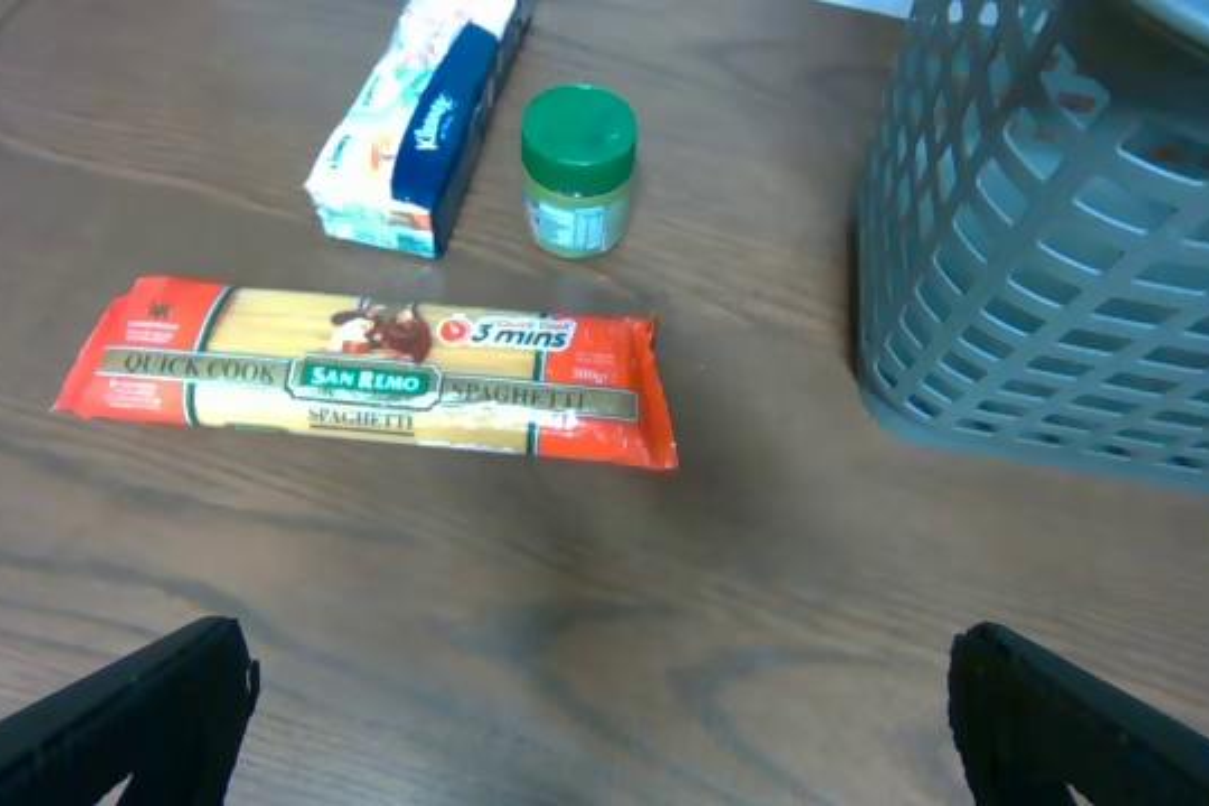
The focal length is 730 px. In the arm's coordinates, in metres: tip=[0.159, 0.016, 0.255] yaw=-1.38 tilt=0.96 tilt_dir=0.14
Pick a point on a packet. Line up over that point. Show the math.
Packet: pixel (207, 354)
Spot straight below the gripper: (551, 760)
Error right in the image ≈ -0.190 m
Error up in the image ≈ 0.188 m
Image right, in the arm's axes = (cos(yaw), sin(yaw)) = (cos(-1.38), sin(-1.38)) = (0.190, -0.982)
Image up, in the arm's axes = (-sin(yaw), cos(yaw)) = (0.982, 0.190)
Move = error right · image right + error up · image up = -0.190 · (0.190, -0.982) + 0.188 · (0.982, 0.190) = (0.149, 0.222) m
Goal = tip + move = (0.159, 0.016) + (0.149, 0.222) = (0.308, 0.238) m
Length of the move = √(0.149² + 0.222²) = 0.267 m
Lined up to begin with (within 0.02 m)? 0.267 ≥ 0.02, so no
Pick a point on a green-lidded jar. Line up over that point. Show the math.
Green-lidded jar: pixel (580, 124)
Spot straight below the gripper: (551, 760)
Error right in the image ≈ 0.001 m
Error up in the image ≈ 0.313 m
Image right, in the arm's axes = (cos(yaw), sin(yaw)) = (cos(-1.38), sin(-1.38)) = (0.190, -0.982)
Image up, in the arm's axes = (-sin(yaw), cos(yaw)) = (0.982, 0.190)
Move = error right · image right + error up · image up = 0.001 · (0.190, -0.982) + 0.313 · (0.982, 0.190) = (0.308, 0.058) m
Goal = tip + move = (0.159, 0.016) + (0.308, 0.058) = (0.467, 0.074) m
Length of the move = √(0.308² + 0.058²) = 0.313 m
Lined up to begin with (within 0.02 m)? 0.313 ≥ 0.02, so no
